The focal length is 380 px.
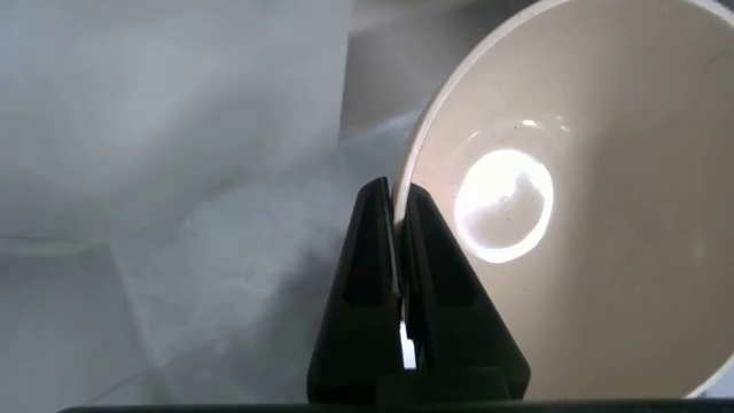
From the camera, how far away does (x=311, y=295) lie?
0.713 meters

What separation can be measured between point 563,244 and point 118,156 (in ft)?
1.204

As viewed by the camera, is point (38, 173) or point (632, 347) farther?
point (38, 173)

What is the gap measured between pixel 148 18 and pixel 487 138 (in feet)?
0.659

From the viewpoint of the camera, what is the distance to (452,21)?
0.665m

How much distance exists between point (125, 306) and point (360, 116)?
520 millimetres

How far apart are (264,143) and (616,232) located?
40.7 cm

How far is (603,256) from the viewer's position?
6.48 inches

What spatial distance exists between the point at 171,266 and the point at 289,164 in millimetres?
300

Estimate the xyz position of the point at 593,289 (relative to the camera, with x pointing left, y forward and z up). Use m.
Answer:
(-0.101, 0.163, -0.035)

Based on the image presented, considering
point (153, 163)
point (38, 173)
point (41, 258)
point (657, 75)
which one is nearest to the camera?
point (657, 75)

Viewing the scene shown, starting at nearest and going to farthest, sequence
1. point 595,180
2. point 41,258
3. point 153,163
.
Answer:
point 595,180
point 153,163
point 41,258

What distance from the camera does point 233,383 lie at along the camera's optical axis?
0.679 metres

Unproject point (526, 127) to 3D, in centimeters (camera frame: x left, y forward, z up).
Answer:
(-7.0, 16.0, 3.6)

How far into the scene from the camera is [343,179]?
2.450 ft

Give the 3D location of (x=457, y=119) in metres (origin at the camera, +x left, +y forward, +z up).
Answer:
(-0.035, 0.140, 0.034)

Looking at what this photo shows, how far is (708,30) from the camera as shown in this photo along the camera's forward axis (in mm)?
112

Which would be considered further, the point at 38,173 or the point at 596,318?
the point at 38,173

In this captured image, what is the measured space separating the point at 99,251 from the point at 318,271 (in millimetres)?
374

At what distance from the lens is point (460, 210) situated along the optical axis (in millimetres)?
164

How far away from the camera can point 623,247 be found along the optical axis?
16.1cm

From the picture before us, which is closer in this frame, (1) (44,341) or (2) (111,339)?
(1) (44,341)

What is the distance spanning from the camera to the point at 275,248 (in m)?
0.713
